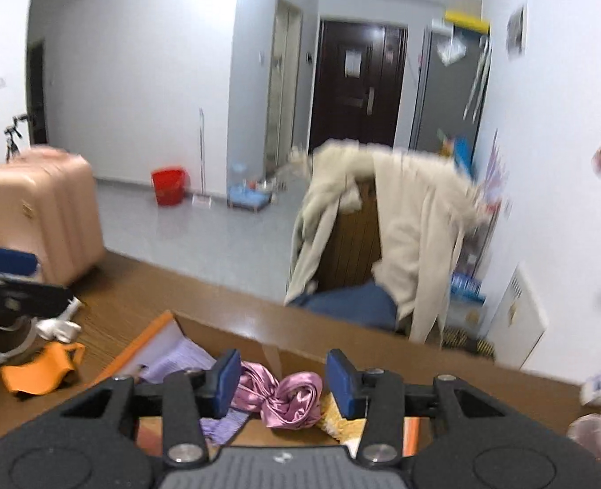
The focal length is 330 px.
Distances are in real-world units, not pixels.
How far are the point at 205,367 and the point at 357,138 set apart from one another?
4.364 metres

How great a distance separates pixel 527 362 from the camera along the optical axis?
0.844m

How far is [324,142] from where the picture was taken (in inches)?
176.90

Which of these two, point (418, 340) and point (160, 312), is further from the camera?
point (418, 340)

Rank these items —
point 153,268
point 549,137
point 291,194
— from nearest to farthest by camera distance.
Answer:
point 153,268 → point 549,137 → point 291,194

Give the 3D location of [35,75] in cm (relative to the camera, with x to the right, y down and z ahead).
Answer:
(-331.4, -230.9, 278.8)

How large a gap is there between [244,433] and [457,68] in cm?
279.2

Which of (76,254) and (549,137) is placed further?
(549,137)

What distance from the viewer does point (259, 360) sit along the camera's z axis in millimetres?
390

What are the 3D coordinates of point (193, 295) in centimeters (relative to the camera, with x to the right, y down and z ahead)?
(-18.8, 8.7, 55.4)

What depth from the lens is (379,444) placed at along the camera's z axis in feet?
0.184

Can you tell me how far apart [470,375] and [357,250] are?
1.972ft

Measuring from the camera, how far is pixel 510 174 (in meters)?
1.468

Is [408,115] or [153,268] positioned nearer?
[153,268]

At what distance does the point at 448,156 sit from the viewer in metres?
2.214

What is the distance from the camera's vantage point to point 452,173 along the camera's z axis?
84.8cm

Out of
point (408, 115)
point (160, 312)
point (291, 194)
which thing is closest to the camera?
point (160, 312)

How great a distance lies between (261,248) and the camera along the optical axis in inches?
89.23

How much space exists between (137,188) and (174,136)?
0.806 metres

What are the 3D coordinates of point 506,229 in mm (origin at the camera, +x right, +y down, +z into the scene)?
(1018, -100, 1406)

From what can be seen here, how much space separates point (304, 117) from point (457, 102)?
2.370m

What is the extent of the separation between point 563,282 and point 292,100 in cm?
360.8

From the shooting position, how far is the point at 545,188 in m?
1.017
